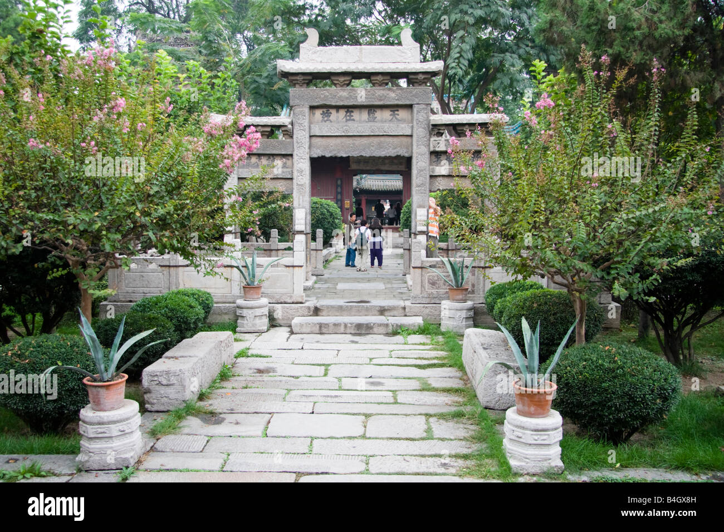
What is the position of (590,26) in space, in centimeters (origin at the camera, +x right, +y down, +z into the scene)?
(320, -335, 809)

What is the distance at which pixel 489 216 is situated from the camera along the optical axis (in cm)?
621

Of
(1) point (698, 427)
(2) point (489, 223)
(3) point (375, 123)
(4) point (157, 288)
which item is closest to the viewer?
(1) point (698, 427)

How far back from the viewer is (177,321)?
24.1 ft

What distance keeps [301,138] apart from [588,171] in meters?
7.70

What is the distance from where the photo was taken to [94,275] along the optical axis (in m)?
5.79

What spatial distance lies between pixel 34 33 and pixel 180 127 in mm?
1904

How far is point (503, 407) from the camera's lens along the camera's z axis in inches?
214

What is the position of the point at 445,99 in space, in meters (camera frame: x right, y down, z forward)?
(3.82, -7.61, 26.31)

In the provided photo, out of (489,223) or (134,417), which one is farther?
(489,223)

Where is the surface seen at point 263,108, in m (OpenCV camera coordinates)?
(-3.49, -5.57, 20.34)

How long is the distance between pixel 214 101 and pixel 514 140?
32.0ft

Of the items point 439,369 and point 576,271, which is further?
point 439,369

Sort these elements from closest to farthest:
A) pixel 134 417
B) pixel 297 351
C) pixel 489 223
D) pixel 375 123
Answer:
pixel 134 417 → pixel 489 223 → pixel 297 351 → pixel 375 123

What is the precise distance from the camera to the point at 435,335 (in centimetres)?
889

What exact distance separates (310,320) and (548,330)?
12.6 feet

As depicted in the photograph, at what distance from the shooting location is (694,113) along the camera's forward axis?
18.4ft

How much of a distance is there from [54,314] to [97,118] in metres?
3.45

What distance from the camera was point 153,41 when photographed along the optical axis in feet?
80.9

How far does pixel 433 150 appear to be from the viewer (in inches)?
484

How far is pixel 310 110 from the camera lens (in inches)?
485

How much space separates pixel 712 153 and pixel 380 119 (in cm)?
685

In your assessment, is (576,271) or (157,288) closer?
(576,271)
